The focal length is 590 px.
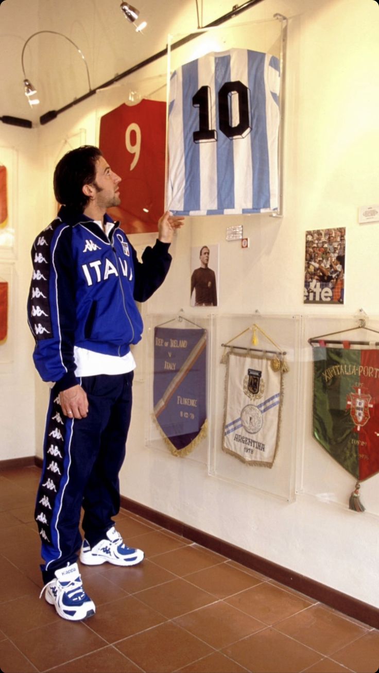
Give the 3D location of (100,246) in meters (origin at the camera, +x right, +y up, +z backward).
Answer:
(-0.33, 0.33, -2.22)

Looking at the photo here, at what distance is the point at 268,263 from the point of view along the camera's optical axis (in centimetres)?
240

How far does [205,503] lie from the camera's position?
8.91 ft

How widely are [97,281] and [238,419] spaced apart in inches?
33.5

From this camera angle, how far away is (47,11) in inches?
147

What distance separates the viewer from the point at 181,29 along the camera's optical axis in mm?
2814

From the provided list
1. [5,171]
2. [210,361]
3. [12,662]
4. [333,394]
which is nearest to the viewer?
[12,662]

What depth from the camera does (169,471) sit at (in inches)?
115

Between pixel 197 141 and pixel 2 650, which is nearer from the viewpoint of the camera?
pixel 2 650

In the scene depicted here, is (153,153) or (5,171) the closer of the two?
(153,153)

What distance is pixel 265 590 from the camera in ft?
7.50

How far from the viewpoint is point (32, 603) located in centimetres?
218

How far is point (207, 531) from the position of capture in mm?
2703

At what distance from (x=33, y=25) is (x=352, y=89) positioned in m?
2.57

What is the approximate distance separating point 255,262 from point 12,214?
214 cm

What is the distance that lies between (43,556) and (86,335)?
82 cm

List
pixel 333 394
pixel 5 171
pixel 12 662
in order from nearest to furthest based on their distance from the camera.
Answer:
pixel 12 662, pixel 333 394, pixel 5 171

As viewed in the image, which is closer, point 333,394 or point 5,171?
point 333,394

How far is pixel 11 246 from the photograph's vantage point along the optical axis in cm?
396

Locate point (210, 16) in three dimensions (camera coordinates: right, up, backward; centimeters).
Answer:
(9, 142, -264)

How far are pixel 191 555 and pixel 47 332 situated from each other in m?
1.23

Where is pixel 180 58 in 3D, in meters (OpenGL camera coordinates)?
(-0.04, 1.30, -2.78)

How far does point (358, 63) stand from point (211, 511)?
1905 millimetres
